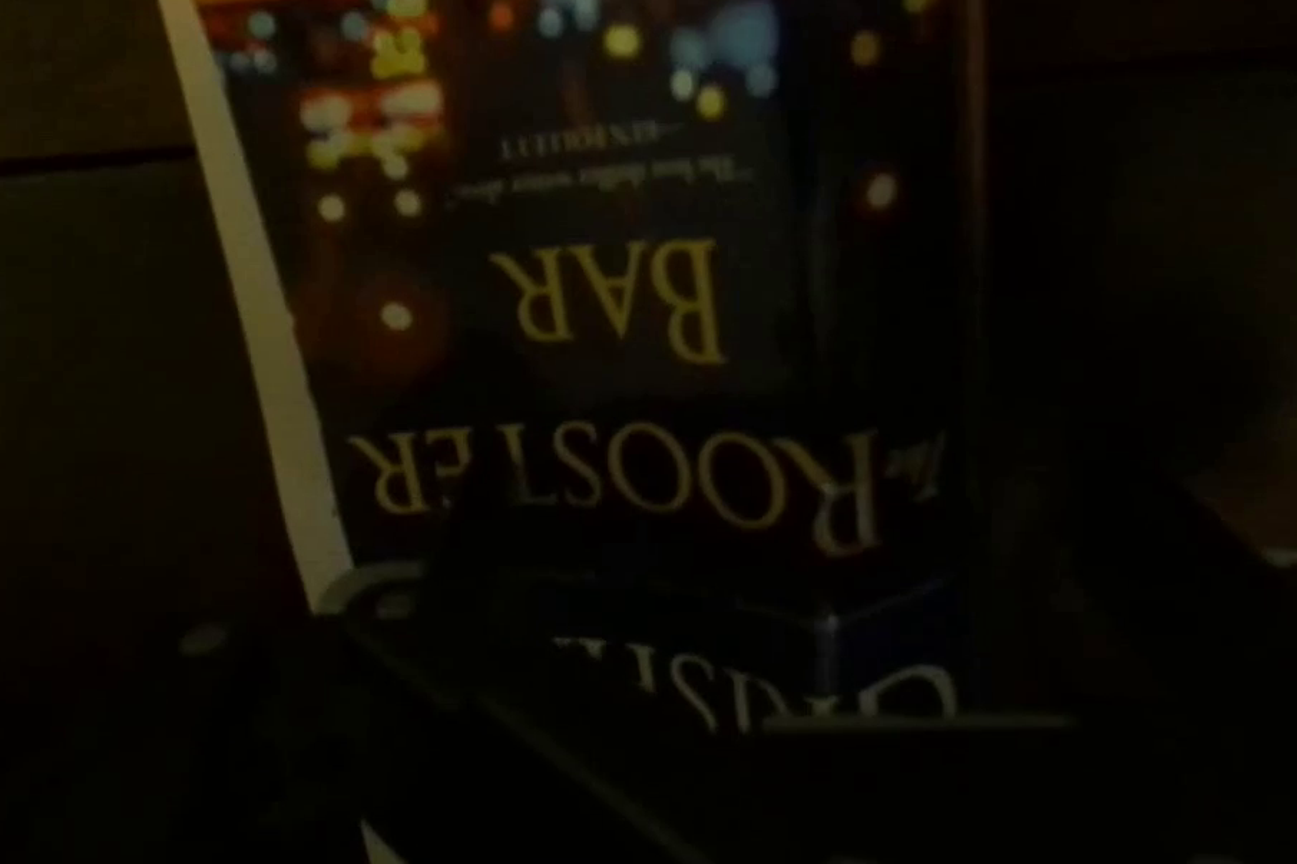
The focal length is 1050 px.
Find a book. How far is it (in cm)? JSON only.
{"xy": [579, 66], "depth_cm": 13.0}
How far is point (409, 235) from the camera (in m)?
0.15
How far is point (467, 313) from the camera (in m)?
0.15
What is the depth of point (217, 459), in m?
0.20
